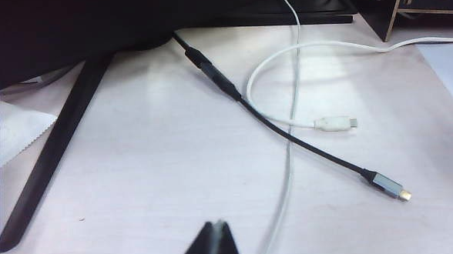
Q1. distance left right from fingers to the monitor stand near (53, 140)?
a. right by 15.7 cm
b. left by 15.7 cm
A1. b

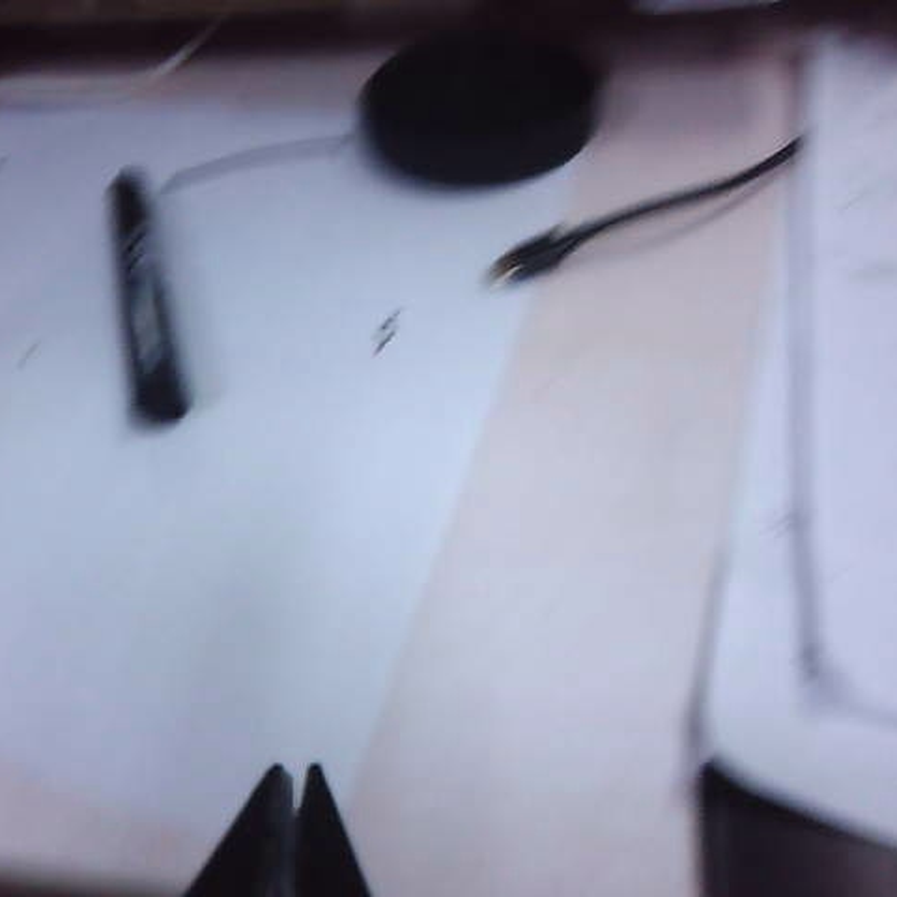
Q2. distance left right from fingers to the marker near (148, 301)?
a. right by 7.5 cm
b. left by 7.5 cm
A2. b

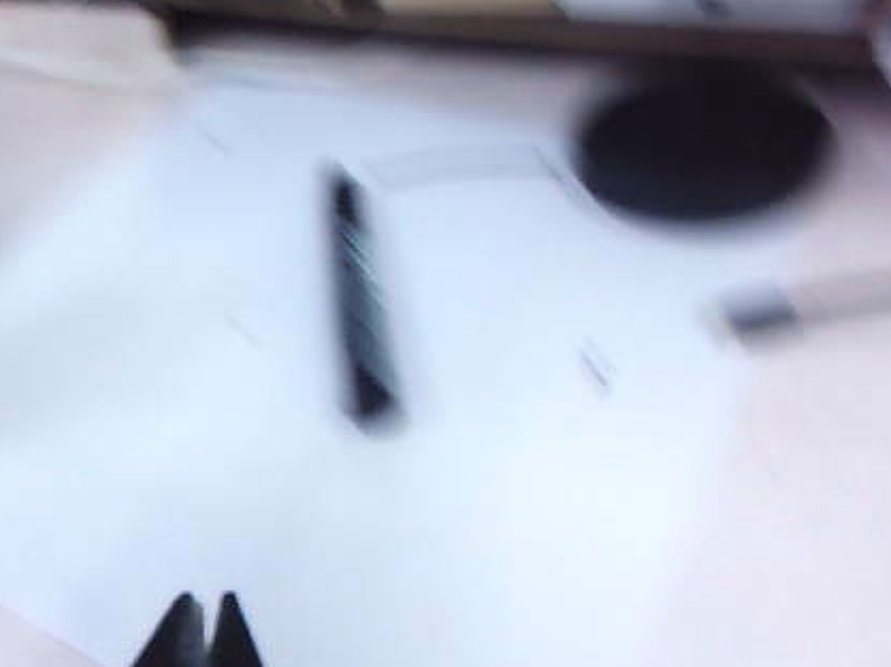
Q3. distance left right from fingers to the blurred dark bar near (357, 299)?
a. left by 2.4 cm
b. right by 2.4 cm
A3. b

